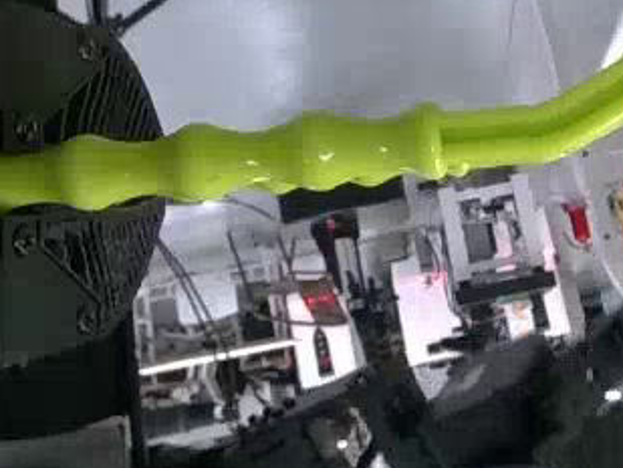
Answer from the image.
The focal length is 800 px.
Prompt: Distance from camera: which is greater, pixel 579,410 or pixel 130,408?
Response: Pixel 130,408

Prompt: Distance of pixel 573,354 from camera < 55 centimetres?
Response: Yep

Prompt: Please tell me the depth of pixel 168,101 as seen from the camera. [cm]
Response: About 280.5 centimetres

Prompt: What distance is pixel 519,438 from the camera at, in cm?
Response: About 30.3 centimetres

